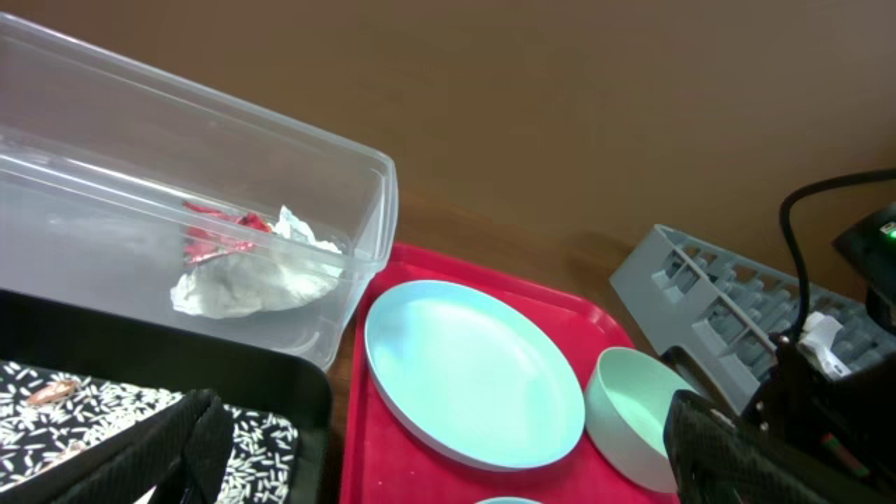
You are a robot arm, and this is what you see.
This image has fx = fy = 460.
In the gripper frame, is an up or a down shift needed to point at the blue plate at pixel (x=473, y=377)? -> In gripper coordinates, the vertical direction toward the blue plate at pixel (x=473, y=377) is down.
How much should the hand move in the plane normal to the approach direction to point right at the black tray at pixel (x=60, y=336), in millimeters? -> To line the gripper up with the black tray at pixel (x=60, y=336) in its own frame, it should move 201 millimetres to the left and 69 millimetres down.
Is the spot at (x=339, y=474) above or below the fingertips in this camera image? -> The spot at (x=339, y=474) appears below the fingertips in the camera image.
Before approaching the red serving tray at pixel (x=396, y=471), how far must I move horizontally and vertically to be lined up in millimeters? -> I'd say 30 millimetres to the left and 163 millimetres down.
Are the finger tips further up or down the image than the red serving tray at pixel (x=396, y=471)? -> The finger tips are further up in the image.
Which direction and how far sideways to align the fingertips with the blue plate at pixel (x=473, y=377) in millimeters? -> About 20 millimetres to the right.
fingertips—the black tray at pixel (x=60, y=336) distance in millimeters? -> I'd put it at 244 millimetres.
